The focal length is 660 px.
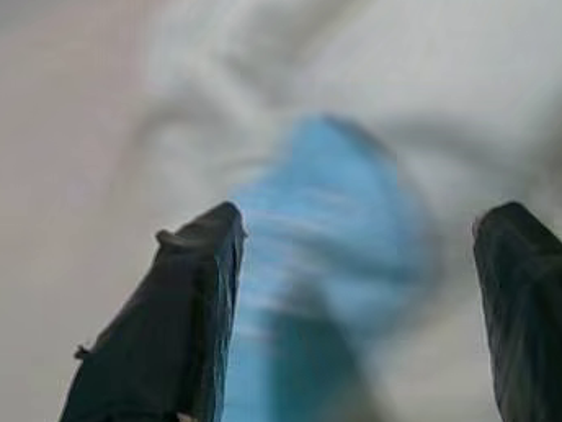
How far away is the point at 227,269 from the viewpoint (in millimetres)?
95

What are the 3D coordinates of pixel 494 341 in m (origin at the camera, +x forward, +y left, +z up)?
(0.097, -0.030, -0.018)

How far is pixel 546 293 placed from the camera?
0.08m

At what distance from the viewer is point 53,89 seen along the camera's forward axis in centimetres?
78.4

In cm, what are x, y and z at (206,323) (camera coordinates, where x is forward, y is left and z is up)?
(7.8, 0.8, -1.3)

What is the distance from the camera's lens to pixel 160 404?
67 millimetres

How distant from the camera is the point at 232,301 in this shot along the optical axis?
0.325 ft

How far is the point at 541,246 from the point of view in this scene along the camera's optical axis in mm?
88

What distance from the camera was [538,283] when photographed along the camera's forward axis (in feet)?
0.27

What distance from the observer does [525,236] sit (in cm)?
9.2

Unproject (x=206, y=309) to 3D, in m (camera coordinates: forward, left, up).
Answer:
(0.079, 0.009, -0.011)

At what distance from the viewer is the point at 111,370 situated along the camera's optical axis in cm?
7.2
